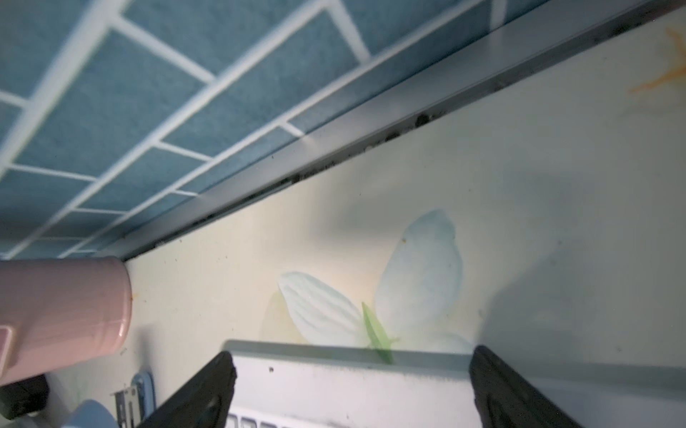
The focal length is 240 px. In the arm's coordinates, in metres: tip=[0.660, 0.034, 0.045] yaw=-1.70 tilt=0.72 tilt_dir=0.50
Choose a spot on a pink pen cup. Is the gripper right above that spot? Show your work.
Pink pen cup: pixel (65, 300)
Spot straight below the gripper: (373, 335)
Offset right in the image ≈ -0.248 m
Offset up in the image ≈ 0.000 m
Image right, in the arm's axes = (cos(yaw), sin(yaw)) = (cos(-1.70), sin(-1.70)) = (-0.129, -0.992)
Image up, in the arm's axes = (-sin(yaw), cos(yaw)) = (0.992, -0.129)
Move = offset right * image right + offset up * image up = -0.248 * (-0.129, -0.992) + 0.000 * (0.992, -0.129) = (0.032, 0.246) m
New position = tip + move = (0.660, 0.034) + (0.032, 0.246) = (0.692, 0.280) m
Distance to move = sqrt(0.032^2 + 0.246^2) = 0.248 m
Lined up (within 0.02 m)? 0.248 >= 0.02, so no
